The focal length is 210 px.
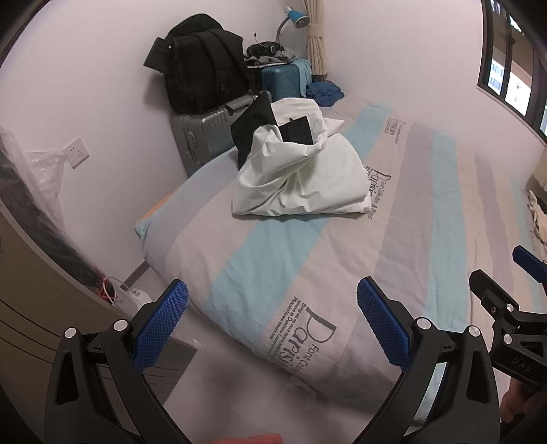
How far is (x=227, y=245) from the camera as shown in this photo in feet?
1.560

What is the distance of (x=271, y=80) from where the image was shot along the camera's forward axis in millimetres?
836

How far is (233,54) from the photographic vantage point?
631mm

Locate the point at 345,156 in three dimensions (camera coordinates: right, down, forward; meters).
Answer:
(0.196, -0.180, 0.508)

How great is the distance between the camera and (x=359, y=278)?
1.298ft

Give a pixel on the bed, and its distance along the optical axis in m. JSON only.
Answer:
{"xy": [427, 218], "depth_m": 0.488}

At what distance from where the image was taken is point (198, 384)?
2.272ft

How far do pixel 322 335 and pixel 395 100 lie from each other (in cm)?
127.9

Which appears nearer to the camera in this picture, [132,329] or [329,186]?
[132,329]

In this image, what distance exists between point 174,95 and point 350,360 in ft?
3.247

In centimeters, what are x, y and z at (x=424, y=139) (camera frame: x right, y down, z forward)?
(78.0, -43.4, 79.2)

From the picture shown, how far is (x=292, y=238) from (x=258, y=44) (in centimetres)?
99.5

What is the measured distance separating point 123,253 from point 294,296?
2.954 ft

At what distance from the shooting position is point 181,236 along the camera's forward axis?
0.504 m

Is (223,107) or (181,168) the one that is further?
(181,168)

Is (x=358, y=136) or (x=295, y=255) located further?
(x=358, y=136)

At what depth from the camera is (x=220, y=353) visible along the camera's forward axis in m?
0.794

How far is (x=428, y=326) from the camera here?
6.1 cm
